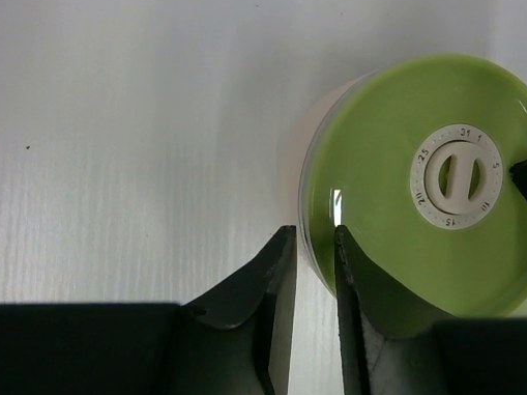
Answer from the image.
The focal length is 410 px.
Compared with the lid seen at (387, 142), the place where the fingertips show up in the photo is lower.
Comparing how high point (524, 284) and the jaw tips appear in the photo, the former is lower.
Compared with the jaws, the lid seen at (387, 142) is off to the right.
